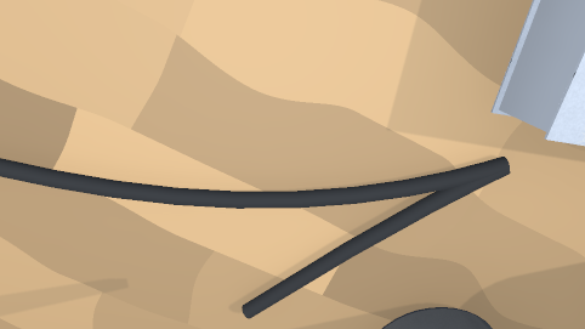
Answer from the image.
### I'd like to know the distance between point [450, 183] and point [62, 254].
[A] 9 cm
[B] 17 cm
B

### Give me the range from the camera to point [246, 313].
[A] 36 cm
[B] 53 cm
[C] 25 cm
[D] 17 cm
D

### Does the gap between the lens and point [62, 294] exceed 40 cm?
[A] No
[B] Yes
A

